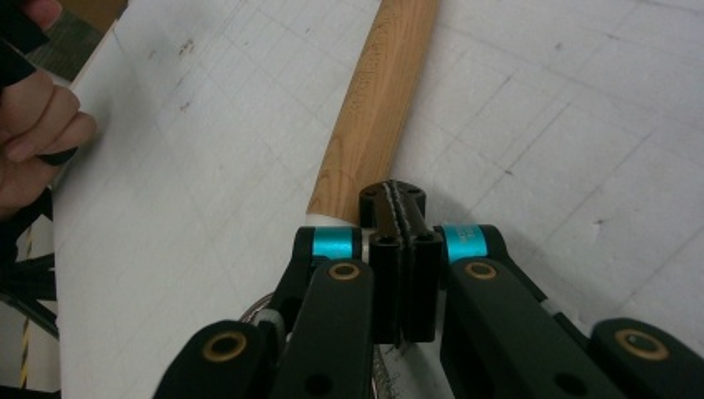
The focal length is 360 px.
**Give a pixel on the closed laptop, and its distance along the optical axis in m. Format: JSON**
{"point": null, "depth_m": null}

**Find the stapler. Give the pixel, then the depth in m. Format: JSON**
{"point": null, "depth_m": null}

**Say how far the handle at <374, 100> is from the spot at pixel <356, 54>. In m, please. Format: JSON**
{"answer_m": 0.041}

